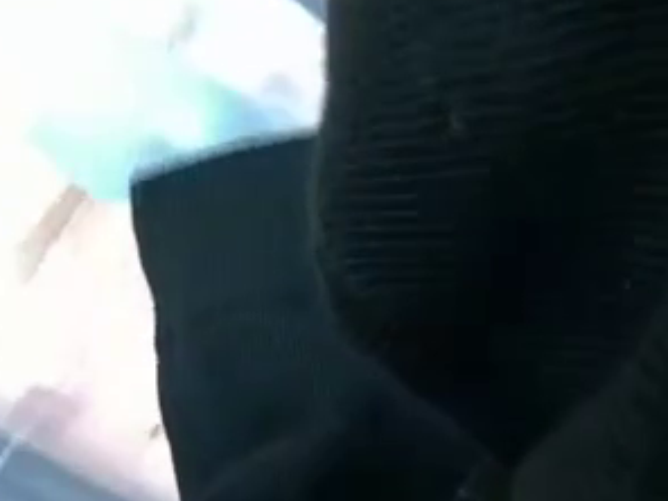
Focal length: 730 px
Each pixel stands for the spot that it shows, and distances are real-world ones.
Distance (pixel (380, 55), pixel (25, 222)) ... 0.30 m
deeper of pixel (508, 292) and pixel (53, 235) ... Pixel (53, 235)
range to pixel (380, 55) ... 0.07 m
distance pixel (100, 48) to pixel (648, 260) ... 0.31 m
